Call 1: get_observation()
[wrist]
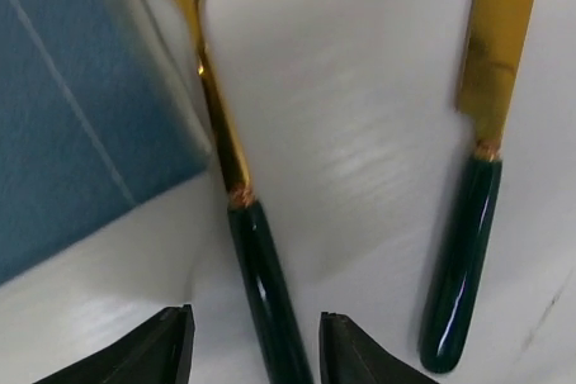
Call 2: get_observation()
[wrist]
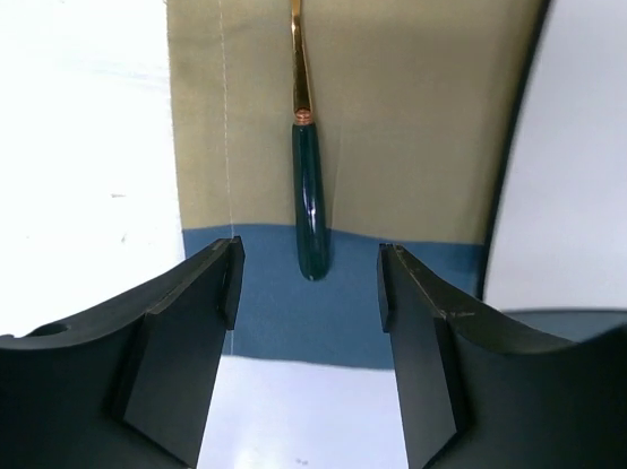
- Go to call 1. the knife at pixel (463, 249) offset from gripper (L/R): Right by 0.068 metres
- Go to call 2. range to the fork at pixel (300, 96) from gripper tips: 0.071 metres
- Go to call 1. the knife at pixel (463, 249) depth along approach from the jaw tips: 0.026 metres
